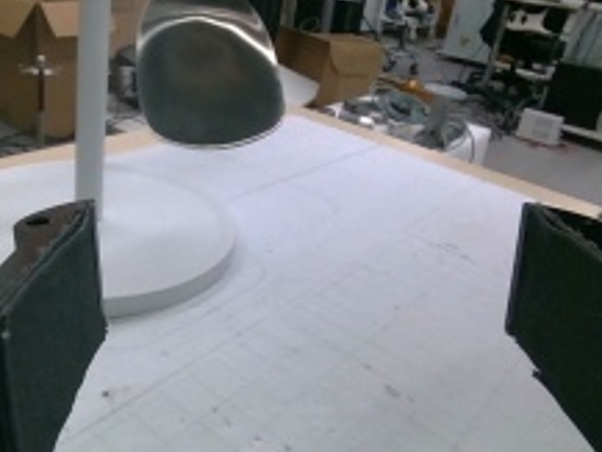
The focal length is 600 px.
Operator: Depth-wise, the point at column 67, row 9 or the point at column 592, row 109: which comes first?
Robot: The point at column 67, row 9.
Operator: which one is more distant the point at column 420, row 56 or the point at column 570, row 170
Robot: The point at column 420, row 56.
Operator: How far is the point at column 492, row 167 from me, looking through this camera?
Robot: 2.88 metres.
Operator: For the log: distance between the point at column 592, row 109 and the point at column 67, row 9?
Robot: 2.90 metres.
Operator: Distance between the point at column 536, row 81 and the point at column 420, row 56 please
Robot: 1.39 metres.
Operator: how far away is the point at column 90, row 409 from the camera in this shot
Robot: 0.27 metres.
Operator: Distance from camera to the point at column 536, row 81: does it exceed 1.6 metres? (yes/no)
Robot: Yes.
